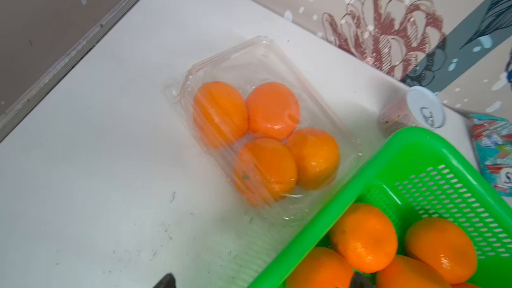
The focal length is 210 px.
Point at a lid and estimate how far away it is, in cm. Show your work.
Position in the image: (425, 105)
Edge pixels: (412, 87), (440, 127)
Apparent size = sqrt((440 - 412)**2 + (127 - 87)**2) = 49 px
Physical size ~ 7.3 cm
Distance from the camera = focal length * physical size / apparent size = 210 * 7.3 / 49 = 31.3 cm
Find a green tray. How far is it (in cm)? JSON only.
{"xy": [419, 180], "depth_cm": 29.3}
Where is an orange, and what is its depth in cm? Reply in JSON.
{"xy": [318, 282], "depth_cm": 20.2}
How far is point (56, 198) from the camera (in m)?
0.224
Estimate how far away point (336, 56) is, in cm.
41.8
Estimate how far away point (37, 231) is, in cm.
21.1
